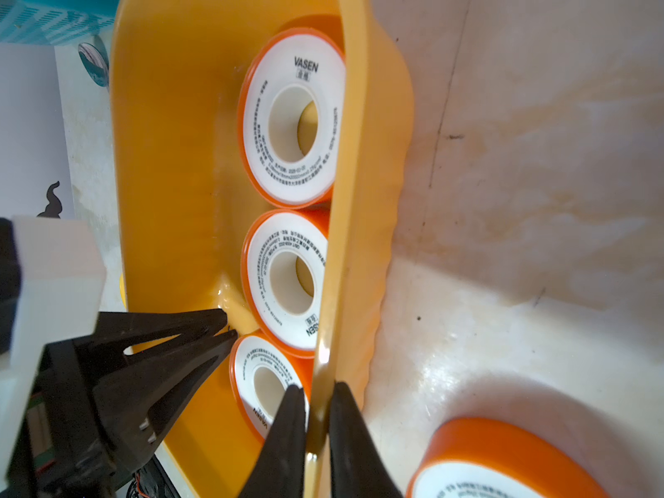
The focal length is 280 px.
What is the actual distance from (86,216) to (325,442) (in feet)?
1.859

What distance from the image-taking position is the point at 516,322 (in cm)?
11.1

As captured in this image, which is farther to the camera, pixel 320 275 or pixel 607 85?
pixel 320 275

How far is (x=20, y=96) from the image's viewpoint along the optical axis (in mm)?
447

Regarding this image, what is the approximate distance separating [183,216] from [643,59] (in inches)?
8.95

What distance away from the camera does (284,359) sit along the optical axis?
0.509 feet

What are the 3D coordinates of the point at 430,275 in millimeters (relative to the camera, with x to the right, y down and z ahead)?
(43, 11, 127)

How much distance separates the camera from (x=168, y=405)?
0.534ft

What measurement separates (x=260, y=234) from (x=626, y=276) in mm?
143

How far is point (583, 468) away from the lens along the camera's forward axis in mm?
106

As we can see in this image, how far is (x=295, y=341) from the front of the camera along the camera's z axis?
0.148 meters

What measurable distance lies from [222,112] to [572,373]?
0.222 meters

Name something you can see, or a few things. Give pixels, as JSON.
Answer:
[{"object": "storage box", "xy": [358, 151]}]

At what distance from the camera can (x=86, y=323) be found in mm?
97

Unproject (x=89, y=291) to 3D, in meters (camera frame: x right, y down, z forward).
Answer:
(-0.082, 0.013, 0.090)

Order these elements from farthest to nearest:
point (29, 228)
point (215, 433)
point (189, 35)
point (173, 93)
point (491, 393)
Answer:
point (215, 433) > point (173, 93) > point (189, 35) > point (491, 393) > point (29, 228)

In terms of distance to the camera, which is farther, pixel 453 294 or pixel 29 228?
pixel 453 294

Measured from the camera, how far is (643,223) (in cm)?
8.7
